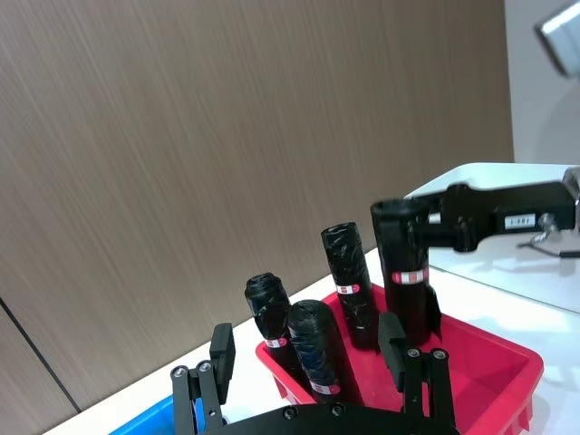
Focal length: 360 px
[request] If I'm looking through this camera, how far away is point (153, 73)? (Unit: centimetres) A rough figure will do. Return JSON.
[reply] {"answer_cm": 48}
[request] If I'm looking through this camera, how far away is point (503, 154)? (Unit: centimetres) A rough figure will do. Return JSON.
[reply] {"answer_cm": 84}
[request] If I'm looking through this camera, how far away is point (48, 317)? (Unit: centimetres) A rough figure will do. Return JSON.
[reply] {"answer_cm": 48}
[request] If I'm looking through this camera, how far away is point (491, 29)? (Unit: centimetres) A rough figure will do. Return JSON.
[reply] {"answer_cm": 74}
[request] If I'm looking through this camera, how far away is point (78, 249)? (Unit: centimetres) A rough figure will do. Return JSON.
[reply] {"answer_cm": 48}
